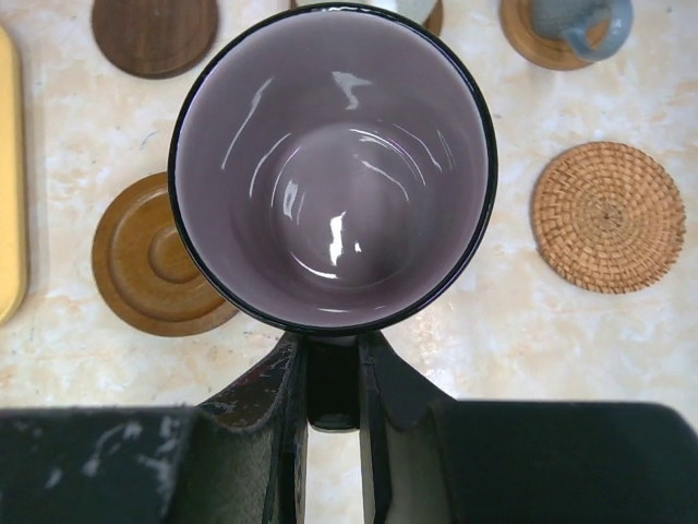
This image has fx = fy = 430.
Work out how far the point at (296, 331) is from the camera's viewpoint. I need it in mm. -> 113 mm.
hey which is further back, the point at (476, 406) or the point at (488, 50) -> The point at (488, 50).
What's the distance from my viewpoint to the point at (384, 376) (mm)? -> 92 mm.
What is the distance between the camera and the point at (177, 235) (mm)? -> 281 mm.
Estimate the camera's range to the point at (211, 182). I need it in mm. -> 131 mm.
Find the real distance, not the image one, between the point at (476, 406) and the point at (488, 50). I need it in mm. -> 335 mm.
What's the as-the-crow-flies distance from the point at (211, 182) to the point at (384, 376) (mm)? -> 80 mm.
What distance is there between the point at (177, 235) and the point at (296, 331) (mm)? -> 198 mm.
